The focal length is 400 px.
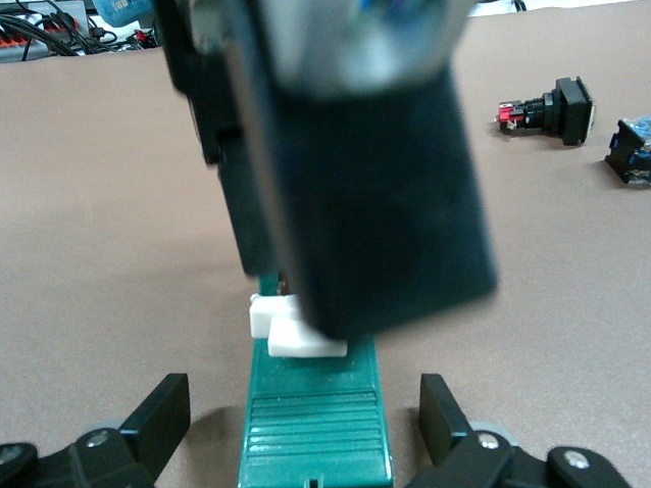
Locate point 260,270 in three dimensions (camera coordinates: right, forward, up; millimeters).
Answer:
(-24, 150, -10)

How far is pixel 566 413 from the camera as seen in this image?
0.471ft

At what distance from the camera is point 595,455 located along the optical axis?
0.312 ft

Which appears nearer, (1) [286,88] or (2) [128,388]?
(1) [286,88]

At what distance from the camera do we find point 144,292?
0.686 ft

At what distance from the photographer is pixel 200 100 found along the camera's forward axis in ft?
0.414

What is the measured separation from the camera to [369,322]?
94 mm

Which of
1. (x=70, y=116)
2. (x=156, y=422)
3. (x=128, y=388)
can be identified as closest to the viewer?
(x=156, y=422)

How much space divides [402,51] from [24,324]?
8.63 inches

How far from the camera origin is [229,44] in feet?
0.277

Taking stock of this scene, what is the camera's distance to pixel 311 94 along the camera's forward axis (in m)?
0.083

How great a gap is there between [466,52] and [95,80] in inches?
18.38

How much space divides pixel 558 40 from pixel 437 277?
1.783ft

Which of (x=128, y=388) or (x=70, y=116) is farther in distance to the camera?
(x=70, y=116)

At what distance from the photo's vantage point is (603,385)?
0.151m

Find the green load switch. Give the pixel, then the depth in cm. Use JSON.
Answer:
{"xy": [314, 417], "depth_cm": 11.6}

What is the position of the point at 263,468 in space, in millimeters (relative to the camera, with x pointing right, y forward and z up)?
(-17, 106, -61)

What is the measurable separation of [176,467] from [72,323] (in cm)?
10.0
